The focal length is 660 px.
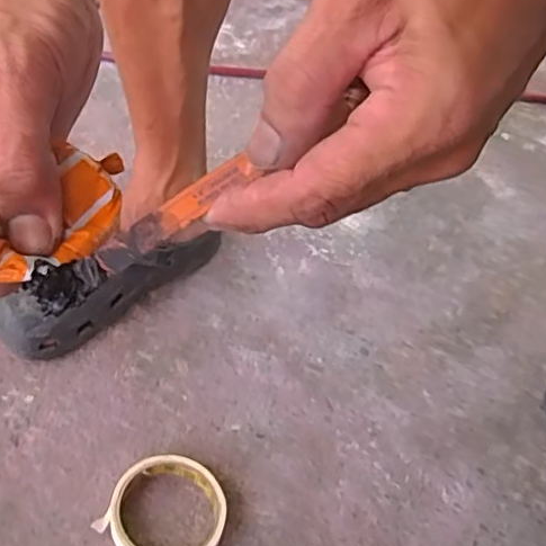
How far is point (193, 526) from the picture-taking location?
0.517 m

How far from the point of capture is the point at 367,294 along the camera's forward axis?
0.738 m

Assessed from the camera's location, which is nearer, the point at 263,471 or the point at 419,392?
the point at 263,471

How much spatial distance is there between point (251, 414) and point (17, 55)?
0.440 meters

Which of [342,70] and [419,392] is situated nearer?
[342,70]

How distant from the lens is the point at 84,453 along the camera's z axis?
1.773 feet

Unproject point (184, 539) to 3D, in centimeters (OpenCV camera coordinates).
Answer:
(-7.2, 21.0, 50.8)

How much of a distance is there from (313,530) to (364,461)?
8.3cm

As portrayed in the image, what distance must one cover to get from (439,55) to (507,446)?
50.4cm

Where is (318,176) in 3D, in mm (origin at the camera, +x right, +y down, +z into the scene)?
(13, -30, 210)

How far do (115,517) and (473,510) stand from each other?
11.71 inches

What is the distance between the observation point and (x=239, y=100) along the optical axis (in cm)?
95.6

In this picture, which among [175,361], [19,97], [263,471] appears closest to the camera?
[19,97]

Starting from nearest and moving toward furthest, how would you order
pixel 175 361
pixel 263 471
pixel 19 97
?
pixel 19 97, pixel 263 471, pixel 175 361

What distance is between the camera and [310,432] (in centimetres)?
59.8

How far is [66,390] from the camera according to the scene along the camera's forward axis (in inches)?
22.83

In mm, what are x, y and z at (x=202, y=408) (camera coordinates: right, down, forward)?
(-67, 124, 594)

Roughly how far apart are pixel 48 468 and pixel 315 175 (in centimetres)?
42.1

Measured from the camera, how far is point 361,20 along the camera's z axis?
21.2cm

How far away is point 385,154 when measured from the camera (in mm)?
206

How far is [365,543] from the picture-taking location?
1.763 feet

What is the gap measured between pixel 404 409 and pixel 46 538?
340 millimetres
